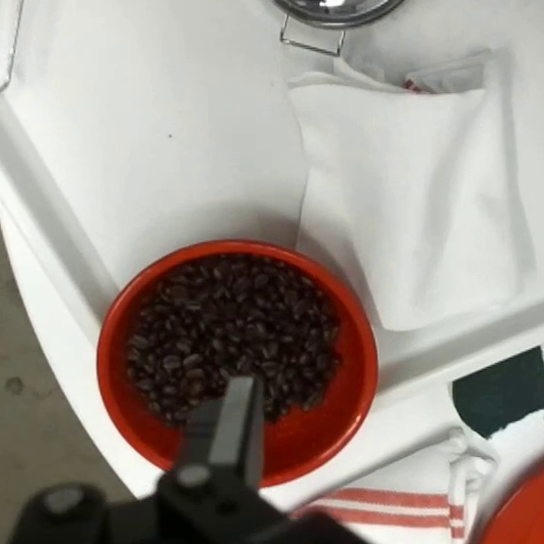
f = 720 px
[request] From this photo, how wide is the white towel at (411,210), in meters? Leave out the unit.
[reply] 0.132
